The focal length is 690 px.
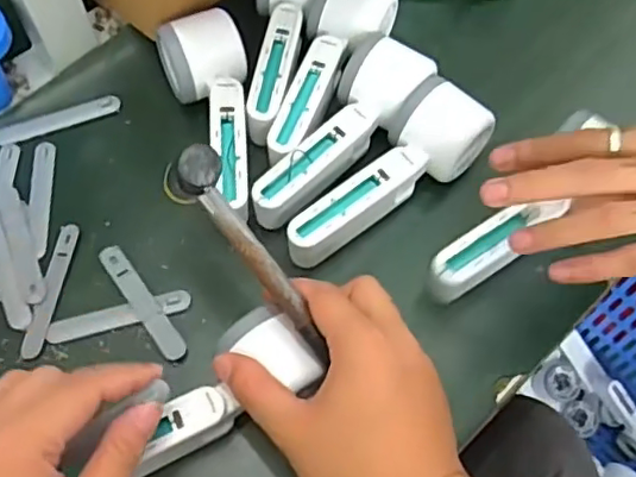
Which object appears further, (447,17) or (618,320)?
(618,320)

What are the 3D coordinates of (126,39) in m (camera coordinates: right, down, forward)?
(-0.154, -0.159, 0.556)

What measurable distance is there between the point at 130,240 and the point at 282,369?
167mm

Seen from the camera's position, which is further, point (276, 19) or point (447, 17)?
point (447, 17)

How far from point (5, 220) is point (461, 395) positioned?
1.107 feet

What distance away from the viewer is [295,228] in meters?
0.45

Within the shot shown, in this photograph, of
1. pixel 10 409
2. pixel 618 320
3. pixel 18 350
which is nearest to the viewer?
pixel 10 409

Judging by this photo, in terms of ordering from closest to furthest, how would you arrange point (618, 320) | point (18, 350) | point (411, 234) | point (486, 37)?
point (18, 350), point (411, 234), point (486, 37), point (618, 320)

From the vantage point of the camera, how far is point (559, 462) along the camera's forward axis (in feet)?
1.70

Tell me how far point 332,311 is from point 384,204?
131 millimetres

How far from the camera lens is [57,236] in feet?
1.59

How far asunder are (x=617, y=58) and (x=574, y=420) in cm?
71.0

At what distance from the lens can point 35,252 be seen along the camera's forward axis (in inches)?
18.74

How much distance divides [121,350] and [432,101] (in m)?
0.27

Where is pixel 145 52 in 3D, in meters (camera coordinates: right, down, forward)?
(-0.138, -0.148, 0.551)

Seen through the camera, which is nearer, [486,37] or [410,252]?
[410,252]

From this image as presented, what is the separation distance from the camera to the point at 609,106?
0.55m

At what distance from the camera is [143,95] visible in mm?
540

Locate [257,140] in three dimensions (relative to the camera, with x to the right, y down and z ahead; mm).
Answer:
(-45, -72, 510)

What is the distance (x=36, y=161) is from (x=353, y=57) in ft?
0.81

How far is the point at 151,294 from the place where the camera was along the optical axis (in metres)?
0.46

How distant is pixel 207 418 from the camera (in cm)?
38.9

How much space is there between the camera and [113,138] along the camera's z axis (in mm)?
526
